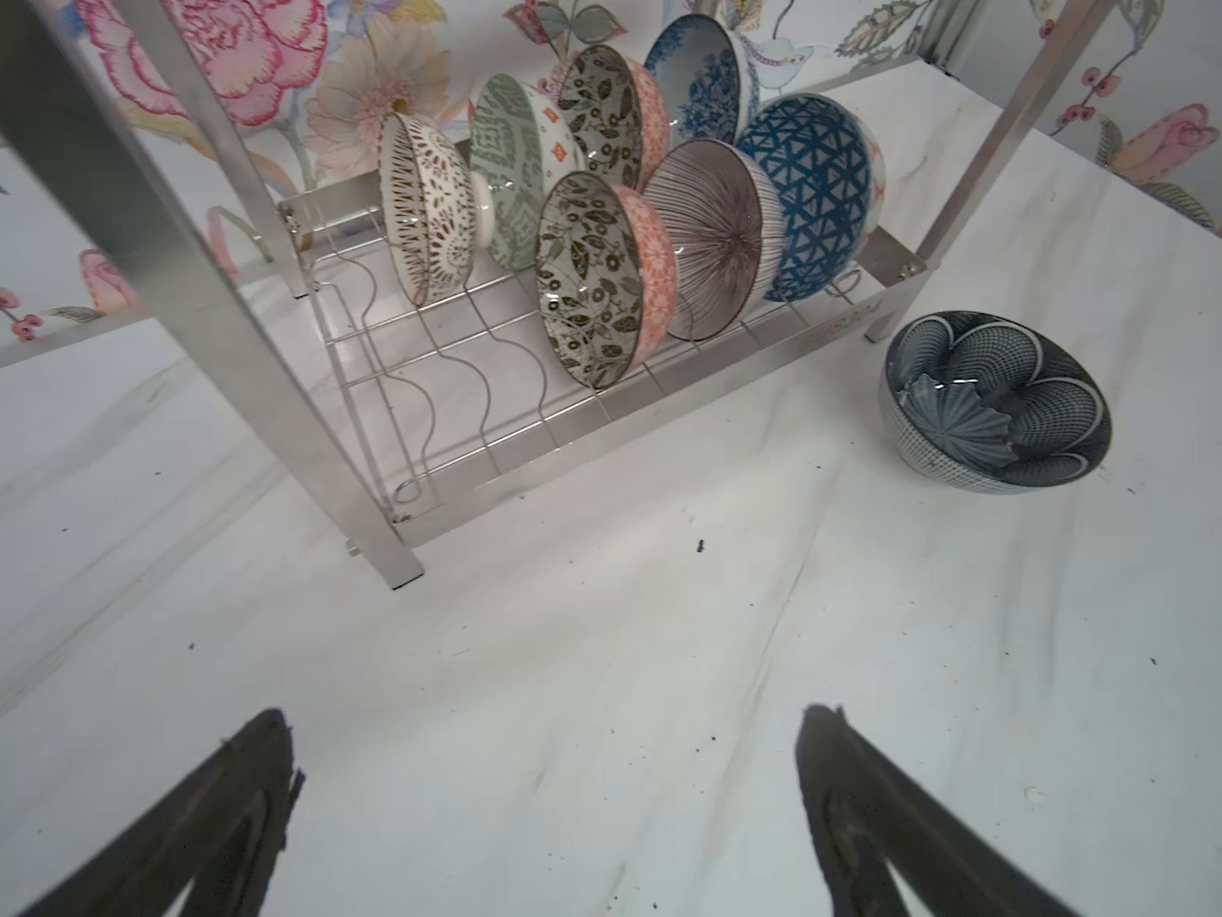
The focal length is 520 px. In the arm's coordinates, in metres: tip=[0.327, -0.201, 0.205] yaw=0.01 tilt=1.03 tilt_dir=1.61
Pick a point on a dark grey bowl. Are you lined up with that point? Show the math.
Dark grey bowl: at (994, 409)
Spot straight below the gripper: (558, 777)
Error right in the picture ≈ 0.285 m
Error up in the picture ≈ 0.185 m
Picture right, in the arm's axes = (cos(yaw), sin(yaw)) = (cos(0.01), sin(0.01)) = (1.000, 0.010)
Picture up, in the arm's axes = (-sin(yaw), cos(yaw)) = (-0.010, 1.000)
Move = error right · picture right + error up · picture up = 0.285 · (1.000, 0.010) + 0.185 · (-0.010, 1.000) = (0.283, 0.188) m
New position = tip + move = (0.327, -0.201) + (0.283, 0.188) = (0.610, -0.013) m
Length of the move = √(0.283² + 0.188²) = 0.340 m
Lined up (within 0.02 m)? 0.340 ≥ 0.02, so no
